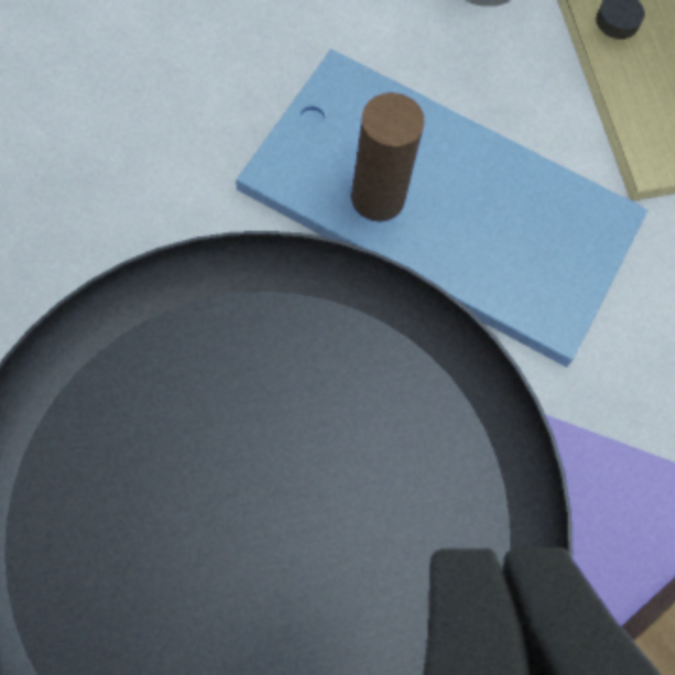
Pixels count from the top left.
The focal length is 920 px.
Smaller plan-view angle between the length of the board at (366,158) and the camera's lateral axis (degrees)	30
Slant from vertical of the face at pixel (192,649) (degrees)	90
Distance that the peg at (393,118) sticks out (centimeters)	5.5
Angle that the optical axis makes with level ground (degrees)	68
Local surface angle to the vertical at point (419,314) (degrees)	57
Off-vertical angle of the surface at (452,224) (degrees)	90
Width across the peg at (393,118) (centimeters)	2.3
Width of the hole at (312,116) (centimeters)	1.1
